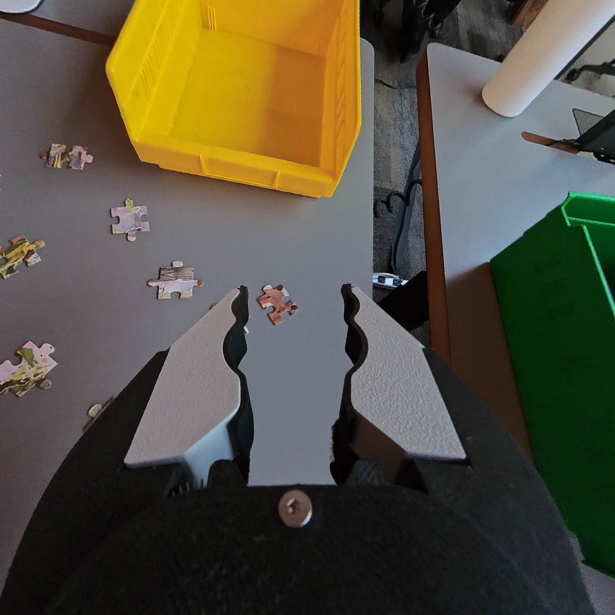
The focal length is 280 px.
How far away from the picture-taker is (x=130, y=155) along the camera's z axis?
31.3 cm

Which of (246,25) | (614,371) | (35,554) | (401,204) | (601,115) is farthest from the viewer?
(401,204)

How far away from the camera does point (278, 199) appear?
13.25 inches

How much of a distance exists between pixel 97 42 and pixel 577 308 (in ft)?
2.016

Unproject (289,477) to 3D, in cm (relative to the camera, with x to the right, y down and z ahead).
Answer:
(-1.6, 14.8, 24.0)

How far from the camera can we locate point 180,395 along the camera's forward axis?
0.075 m

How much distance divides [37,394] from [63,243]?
140 mm

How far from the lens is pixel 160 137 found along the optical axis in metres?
0.268

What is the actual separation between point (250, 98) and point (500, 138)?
0.368 m

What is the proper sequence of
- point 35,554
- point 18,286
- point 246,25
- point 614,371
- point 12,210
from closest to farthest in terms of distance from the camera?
point 35,554, point 614,371, point 18,286, point 12,210, point 246,25

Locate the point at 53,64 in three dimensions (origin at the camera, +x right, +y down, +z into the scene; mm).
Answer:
(-303, -288, 331)

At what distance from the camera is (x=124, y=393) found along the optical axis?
7.5cm

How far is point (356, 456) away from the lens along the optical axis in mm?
253

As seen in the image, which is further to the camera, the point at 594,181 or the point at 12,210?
the point at 594,181

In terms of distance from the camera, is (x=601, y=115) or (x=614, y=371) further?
(x=601, y=115)

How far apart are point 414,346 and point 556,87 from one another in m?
0.702

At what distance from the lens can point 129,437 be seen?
64 millimetres

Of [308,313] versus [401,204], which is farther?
[401,204]

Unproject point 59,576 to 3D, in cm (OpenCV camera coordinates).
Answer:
(-4.0, 4.4, 4.3)

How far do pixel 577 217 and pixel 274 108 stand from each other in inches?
14.43

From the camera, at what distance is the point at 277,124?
1.220 ft

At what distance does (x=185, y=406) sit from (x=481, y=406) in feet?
0.253

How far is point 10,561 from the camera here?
7.31 inches
